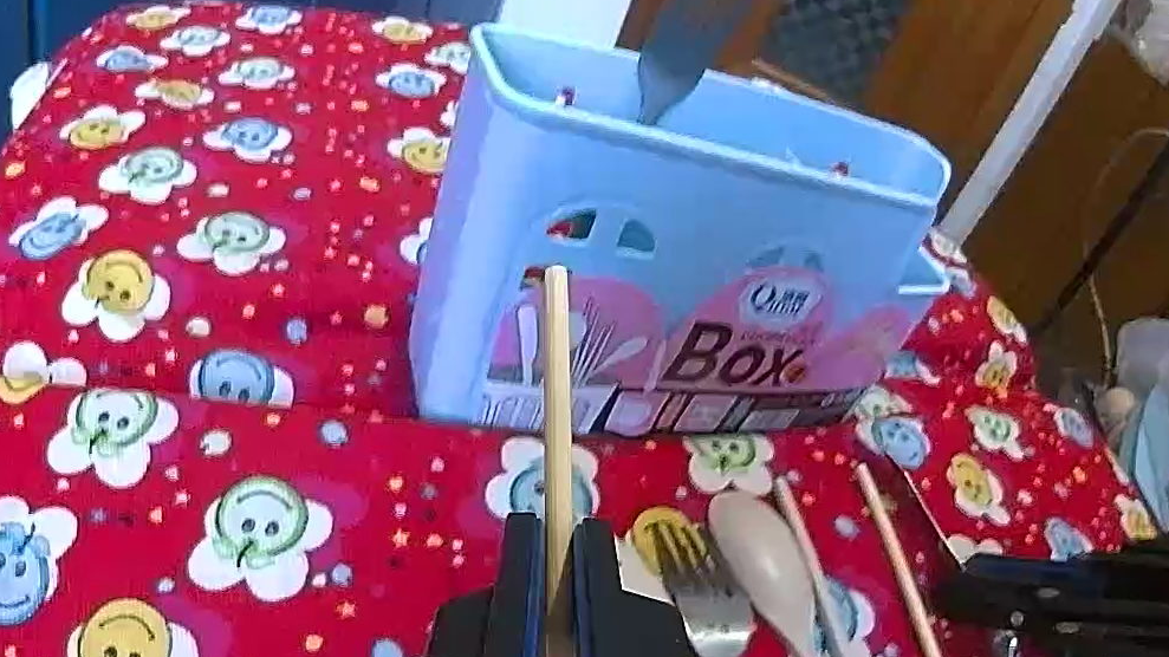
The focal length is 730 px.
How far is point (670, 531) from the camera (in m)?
0.226
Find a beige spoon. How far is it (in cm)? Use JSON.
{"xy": [755, 542], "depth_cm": 22.3}
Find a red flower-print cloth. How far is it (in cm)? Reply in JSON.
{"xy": [52, 489], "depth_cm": 16.6}
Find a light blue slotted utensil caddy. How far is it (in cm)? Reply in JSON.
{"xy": [742, 255], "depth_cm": 20.6}
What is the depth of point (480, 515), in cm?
20.7
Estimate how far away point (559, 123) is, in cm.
16.9
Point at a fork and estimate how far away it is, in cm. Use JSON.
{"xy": [702, 14], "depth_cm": 21.3}
